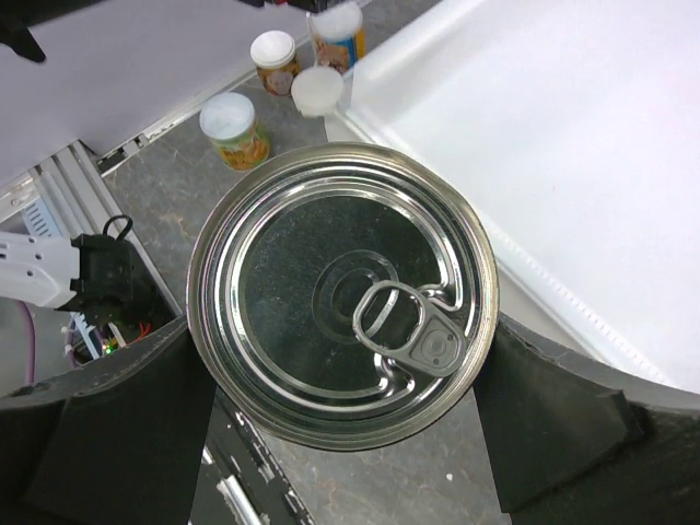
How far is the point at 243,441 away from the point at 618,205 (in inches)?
18.03

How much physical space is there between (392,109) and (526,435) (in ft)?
0.755

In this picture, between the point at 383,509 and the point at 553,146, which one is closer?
the point at 553,146

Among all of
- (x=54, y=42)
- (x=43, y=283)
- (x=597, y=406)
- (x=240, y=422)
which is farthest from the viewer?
(x=54, y=42)

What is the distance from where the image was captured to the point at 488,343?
0.111m

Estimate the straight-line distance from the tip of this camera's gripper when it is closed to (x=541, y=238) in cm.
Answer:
14.6

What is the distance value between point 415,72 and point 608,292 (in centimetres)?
18.2

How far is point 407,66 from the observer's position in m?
0.289

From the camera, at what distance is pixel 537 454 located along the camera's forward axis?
0.290ft

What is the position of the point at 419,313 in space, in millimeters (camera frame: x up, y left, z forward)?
(-13, -18, 109)

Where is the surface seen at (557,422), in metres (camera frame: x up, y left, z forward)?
(-0.030, -0.039, 0.080)

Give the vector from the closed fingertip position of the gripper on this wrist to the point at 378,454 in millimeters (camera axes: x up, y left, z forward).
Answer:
(-203, -35, 341)

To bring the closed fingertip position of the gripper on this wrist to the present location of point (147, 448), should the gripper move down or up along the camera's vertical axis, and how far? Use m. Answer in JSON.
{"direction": "down", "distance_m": 0.023}

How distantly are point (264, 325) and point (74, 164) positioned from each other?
2.342 feet

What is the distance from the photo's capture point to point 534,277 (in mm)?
234

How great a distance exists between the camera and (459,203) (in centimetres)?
11.5

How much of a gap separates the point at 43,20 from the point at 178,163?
489mm

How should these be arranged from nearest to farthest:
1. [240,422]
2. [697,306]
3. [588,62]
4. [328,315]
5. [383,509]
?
[328,315] < [697,306] < [588,62] < [383,509] < [240,422]

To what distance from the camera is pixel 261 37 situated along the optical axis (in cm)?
62.7

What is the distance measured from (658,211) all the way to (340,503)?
1.395 ft

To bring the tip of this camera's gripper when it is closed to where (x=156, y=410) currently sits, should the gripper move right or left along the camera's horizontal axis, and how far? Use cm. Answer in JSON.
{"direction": "left", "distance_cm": 4.2}

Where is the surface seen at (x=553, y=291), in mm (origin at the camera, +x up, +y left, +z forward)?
(-15, -111, 230)

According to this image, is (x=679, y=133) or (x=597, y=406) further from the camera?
(x=679, y=133)

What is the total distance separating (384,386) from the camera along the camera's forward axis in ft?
0.357

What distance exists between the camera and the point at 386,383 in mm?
109

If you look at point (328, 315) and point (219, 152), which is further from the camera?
point (219, 152)

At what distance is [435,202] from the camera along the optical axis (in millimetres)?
116
